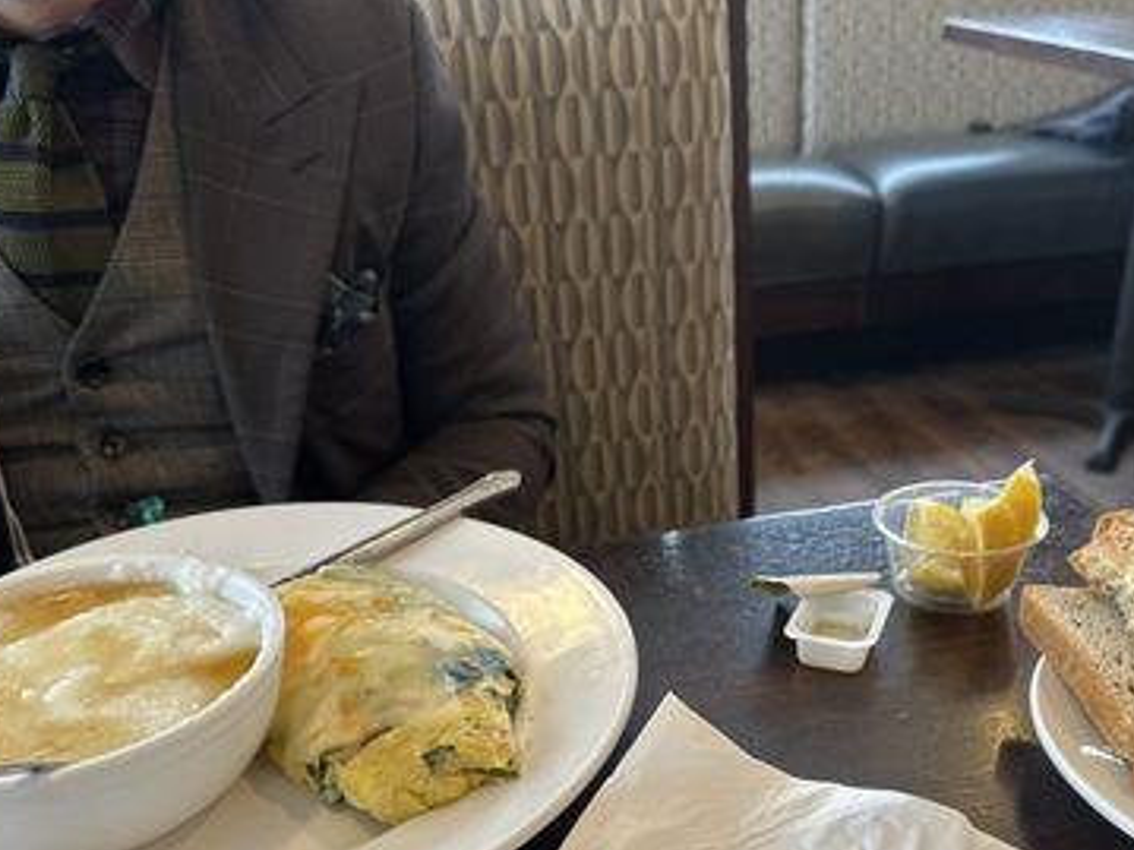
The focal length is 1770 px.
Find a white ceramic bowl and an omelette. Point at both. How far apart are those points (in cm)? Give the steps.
White ceramic bowl: pixel (86, 785), depth ≈ 53.8 cm
Omelette: pixel (390, 696), depth ≈ 60.2 cm
Difference in the image plane ≈ 8.7 cm
Depth difference = 60.2 − 53.8 = 6.4 cm
Straight-line distance = √(difference in the image plane² + depth difference²) = √(8.7² + 6.4²) = 10.8 cm
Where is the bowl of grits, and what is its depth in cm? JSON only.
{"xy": [67, 706], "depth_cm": 57.5}
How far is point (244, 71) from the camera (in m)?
0.868
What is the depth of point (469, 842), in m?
0.570
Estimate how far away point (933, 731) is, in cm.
64.4
